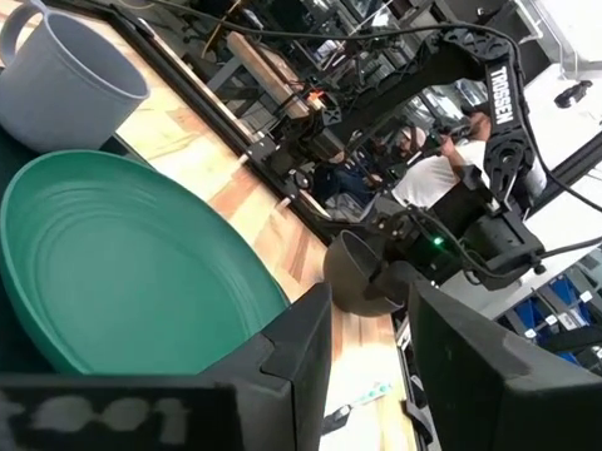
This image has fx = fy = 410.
Can you measure point (506,118) to point (533,167)?
A) 8.9 cm B) 4.7 cm
A

What distance separates point (74,26) from the camera?
A) 20.8 cm B) 36.4 cm C) 11.9 cm
B

Point (330,160) to point (227,145), how far?
A) 80.4 cm B) 20.2 cm C) 160.5 cm D) 40.3 cm
B

What's the z-distance of point (139,118) from the camera?
A) 58.3 cm B) 148.2 cm C) 92.9 cm
A

